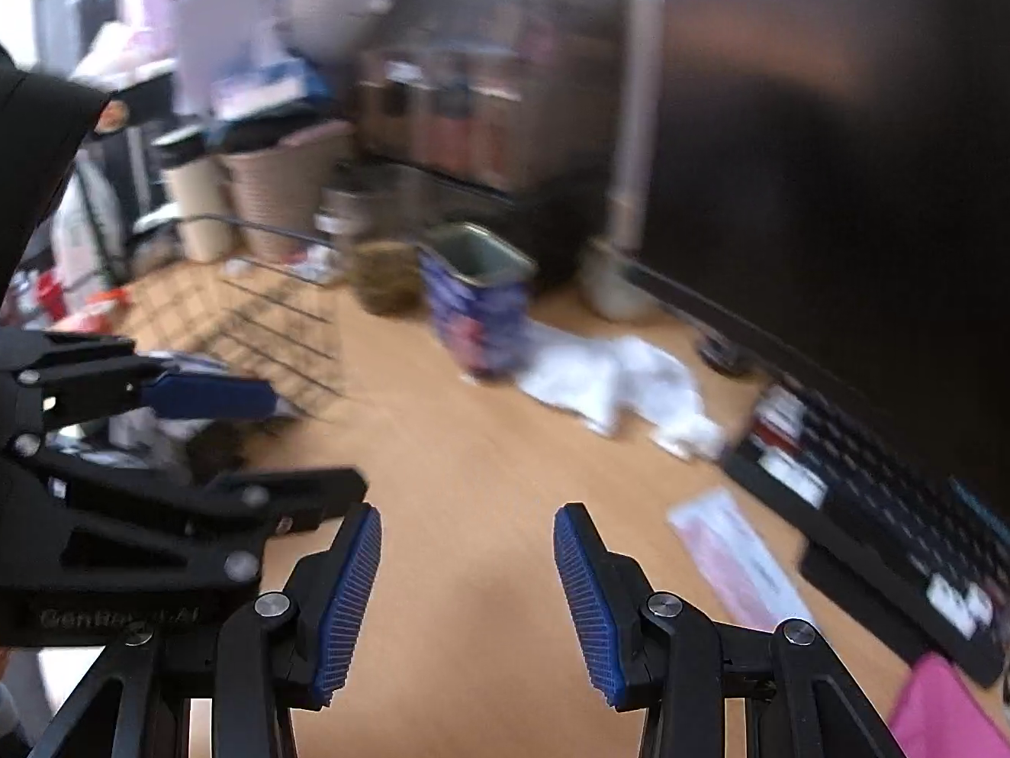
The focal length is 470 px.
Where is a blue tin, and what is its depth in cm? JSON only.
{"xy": [485, 301], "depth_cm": 30.4}
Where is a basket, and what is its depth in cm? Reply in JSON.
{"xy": [277, 185], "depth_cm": 44.0}
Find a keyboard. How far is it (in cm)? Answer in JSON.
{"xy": [794, 443], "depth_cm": 26.5}
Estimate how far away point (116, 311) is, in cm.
44.1
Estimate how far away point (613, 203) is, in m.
0.37
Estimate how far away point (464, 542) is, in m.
0.26
